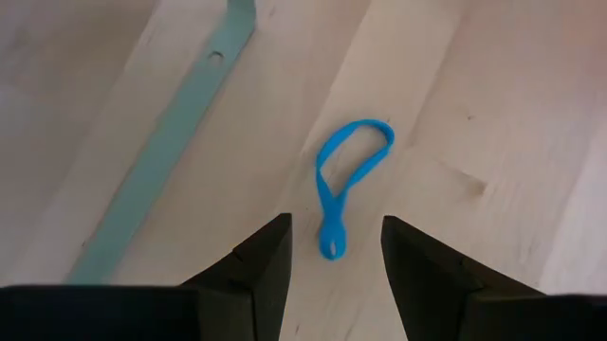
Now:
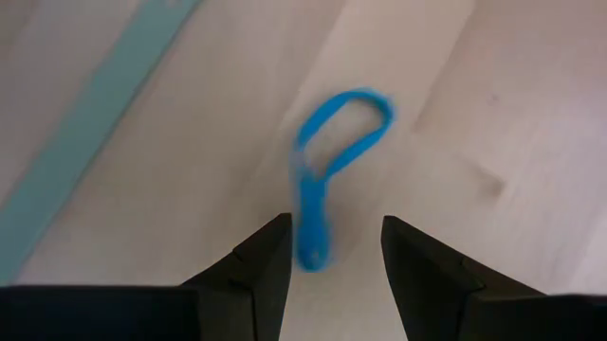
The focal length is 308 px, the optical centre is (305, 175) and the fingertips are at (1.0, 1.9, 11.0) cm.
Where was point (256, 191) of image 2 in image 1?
[286, 202]
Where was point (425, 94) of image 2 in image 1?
[415, 118]
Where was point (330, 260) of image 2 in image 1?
[346, 251]
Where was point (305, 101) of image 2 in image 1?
[322, 129]
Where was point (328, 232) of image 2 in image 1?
[343, 228]
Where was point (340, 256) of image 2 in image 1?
[354, 248]
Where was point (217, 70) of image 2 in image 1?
[253, 109]
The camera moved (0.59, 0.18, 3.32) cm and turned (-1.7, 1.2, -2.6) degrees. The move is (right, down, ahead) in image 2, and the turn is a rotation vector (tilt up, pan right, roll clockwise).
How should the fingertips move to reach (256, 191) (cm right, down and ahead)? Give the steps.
In image 1: (286, 202)
Lens distortion: small
Without the rotation = (286, 202) rotated by (1.7, -1.2, 2.6) degrees = (279, 192)
Shift in x = 279 - 256 = 23 px
Pixels from centre = 279 - 305 = -26 px
Depth = (focal length * move right - pixels from centre * move ahead) / shift = (308 * 0.59 - (-26) * 3.32) / 23 = (181.72 - (-86.32)) / 23 = 268.04 / 23 = 11.7 cm
Right of the camera = (x - centre x) * depth / focal length = (256 - 305) * 11.7 / 308 = -1.9 cm
Down from the camera = (y - centre y) * depth / focal length = (191 - 175) * 11.7 / 308 = 0.6 cm
Offset = (right, down, depth) - fingertips = (-1.9, 0.6, 11.7) - (1.0, 1.9, 11.0) = (-2.9, -1.3, 0.7) cm
Between the fingers? maybe
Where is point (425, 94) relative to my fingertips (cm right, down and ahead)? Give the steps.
In image 1: (415, 118)
Lens distortion: small
Without the rotation = (415, 118) rotated by (1.7, -1.2, 2.6) degrees = (411, 114)
Shift in y = 114 - 94 = 20 px
Pixels from centre = 114 - 175 = -61 px
Depth = (focal length * move down - pixels from centre * move ahead) / shift = (308 * 0.18 - (-61) * 3.32) / 20 = (55.44 - (-202.52)) / 20 = 257.96 / 20 = 12.9 cm
Right of the camera = (x - centre x) * depth / focal length = (425 - 305) * 12.9 / 308 = 5.0 cm
Down from the camera = (y - centre y) * depth / focal length = (94 - 175) * 12.9 / 308 = -3.4 cm
Offset = (right, down, depth) - fingertips = (5.0, -3.4, 12.9) - (1.0, 1.9, 11.0) = (4.0, -5.3, 1.9) cm
Between the fingers? no
